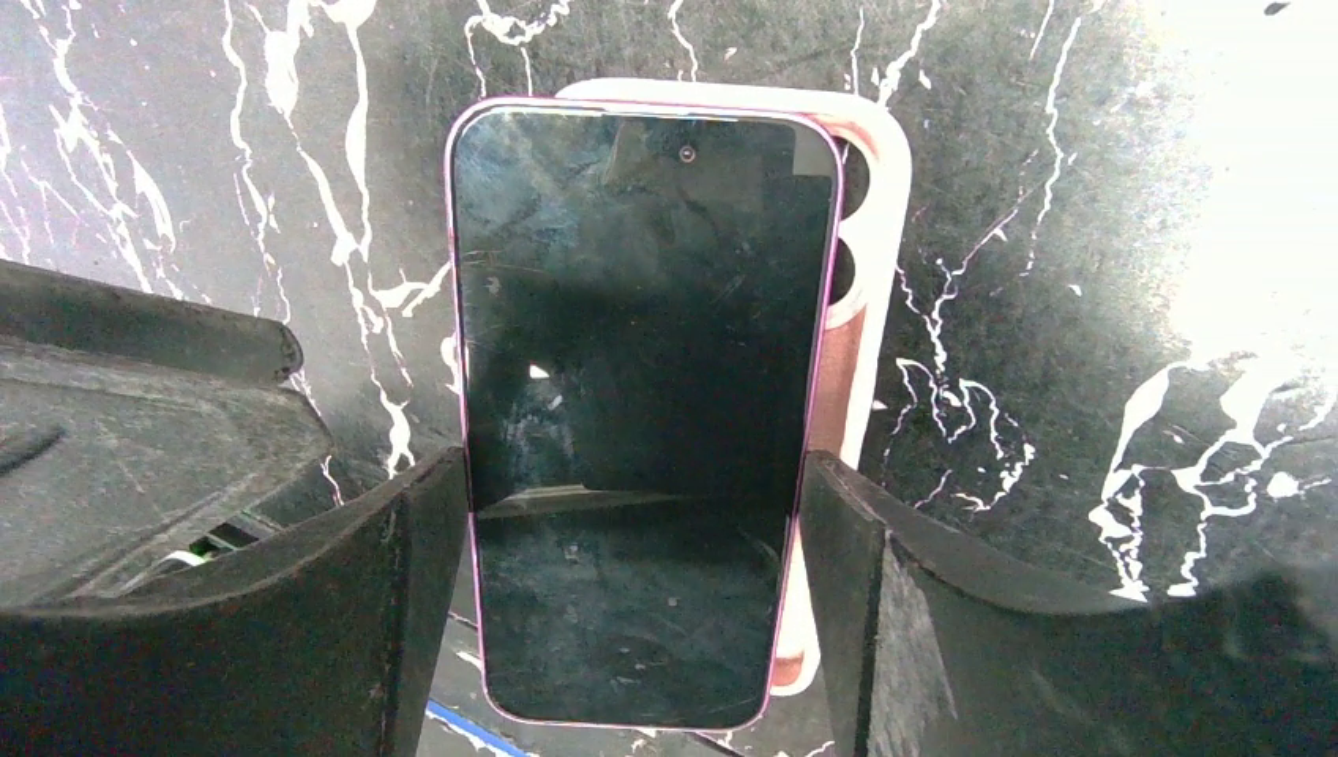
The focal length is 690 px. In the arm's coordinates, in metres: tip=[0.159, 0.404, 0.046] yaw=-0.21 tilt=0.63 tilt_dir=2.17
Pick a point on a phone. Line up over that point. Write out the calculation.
Phone: pixel (642, 213)
Spot straight below the gripper: (634, 466)
Error right in the picture: about 0.004 m
Error up in the picture: about 0.055 m
Picture right, in the arm's axes = (cos(yaw), sin(yaw)) = (cos(-0.21), sin(-0.21)) = (0.978, -0.208)
Picture up, in the arm's axes = (-sin(yaw), cos(yaw)) = (0.208, 0.978)
Move = error right * picture right + error up * picture up = 0.004 * (0.978, -0.208) + 0.055 * (0.208, 0.978) = (0.015, 0.053) m
Goal = tip + move = (0.159, 0.404) + (0.015, 0.053) = (0.174, 0.457) m
Distance to move = sqrt(0.015^2 + 0.053^2) = 0.055 m
Lined up before moving (within 0.02 m)? 0.055 >= 0.02, so no
